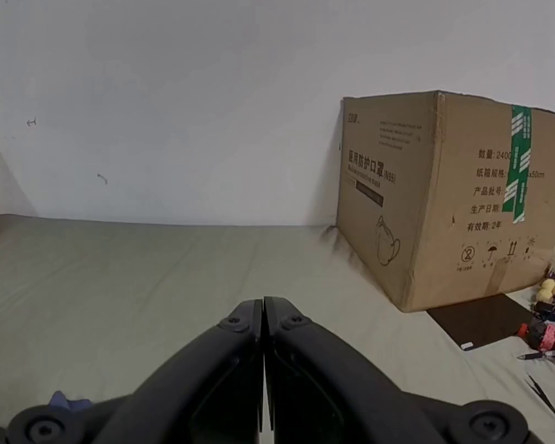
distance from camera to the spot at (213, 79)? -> It's 39.9 inches away.
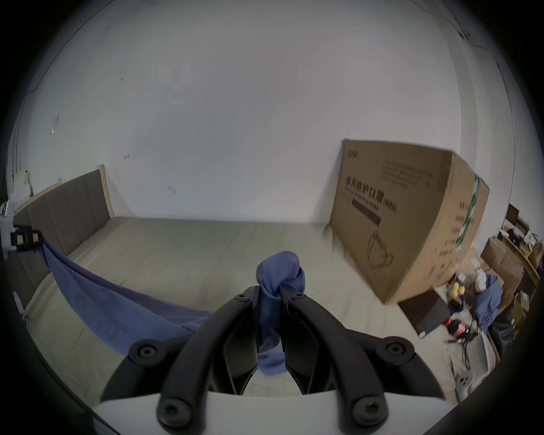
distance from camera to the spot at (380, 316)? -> It's 13.9 inches away.
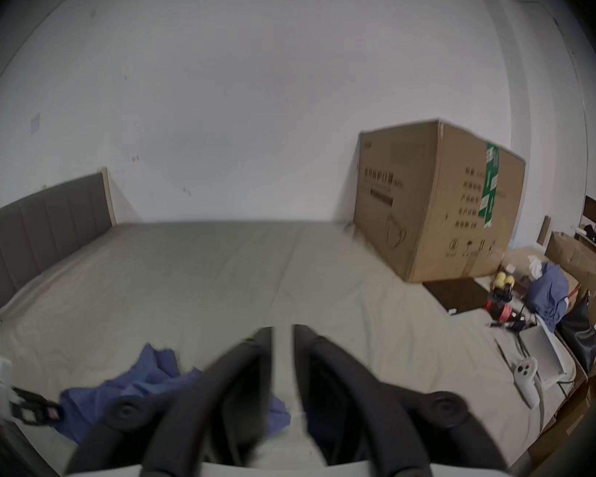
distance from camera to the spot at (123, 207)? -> It's 39.2 inches away.
